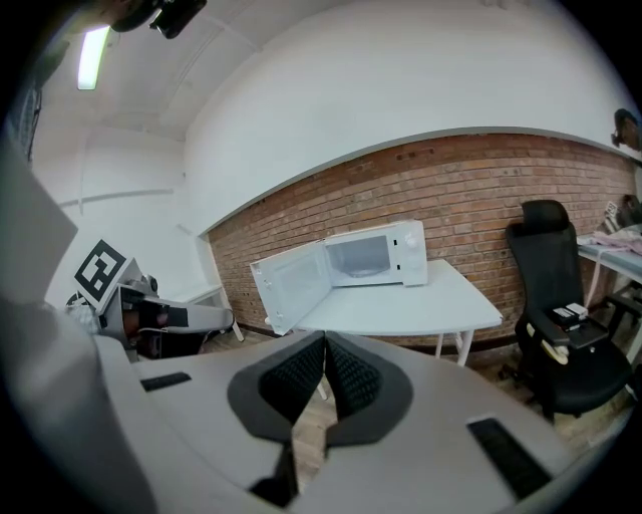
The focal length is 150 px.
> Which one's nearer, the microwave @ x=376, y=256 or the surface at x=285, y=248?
microwave @ x=376, y=256
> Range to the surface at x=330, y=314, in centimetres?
52.6
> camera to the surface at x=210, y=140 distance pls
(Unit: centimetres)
121.0
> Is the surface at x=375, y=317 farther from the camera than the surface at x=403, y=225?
no
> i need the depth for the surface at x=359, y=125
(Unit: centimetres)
65.6
